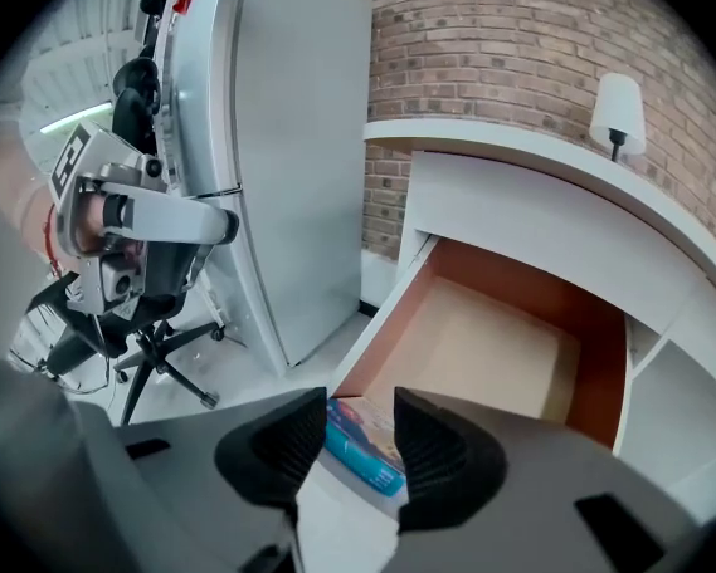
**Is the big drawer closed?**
No, the drawer is pulled open.

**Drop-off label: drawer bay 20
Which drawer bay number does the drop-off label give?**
The label gives drawer bay 20.

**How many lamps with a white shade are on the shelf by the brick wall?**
There is one lamp with a white shade.

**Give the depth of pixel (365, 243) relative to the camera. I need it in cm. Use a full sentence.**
Pixel (365, 243) appears at a camera distance of 89.5 cm.

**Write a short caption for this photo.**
A gripper holds a colourful packet near an open drawer, with a silver fridge and a brick wall behind.

